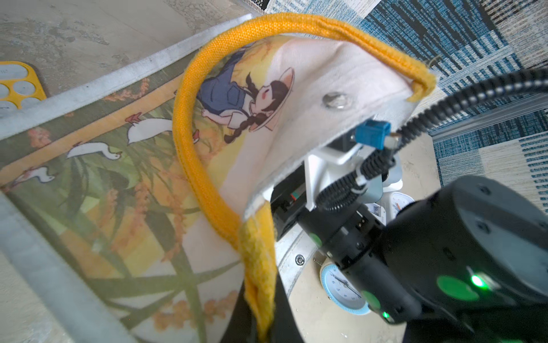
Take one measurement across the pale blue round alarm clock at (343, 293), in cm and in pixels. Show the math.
Physical size ~ 10.0 cm
Edges: (321, 268), (362, 314)
Size in the image = sqrt((362 - 321)**2 + (314 - 268)**2) = 62 px
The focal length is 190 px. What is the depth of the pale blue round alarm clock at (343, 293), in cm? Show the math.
Distance = focal length * physical size / size in the image = 190 * 10.0 / 62 = 30.6 cm
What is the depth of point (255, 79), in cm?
16.8
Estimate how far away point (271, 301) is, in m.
0.066
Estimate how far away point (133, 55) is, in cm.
28.5
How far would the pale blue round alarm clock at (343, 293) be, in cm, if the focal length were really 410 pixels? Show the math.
Distance = focal length * physical size / size in the image = 410 * 10.0 / 62 = 66.1 cm
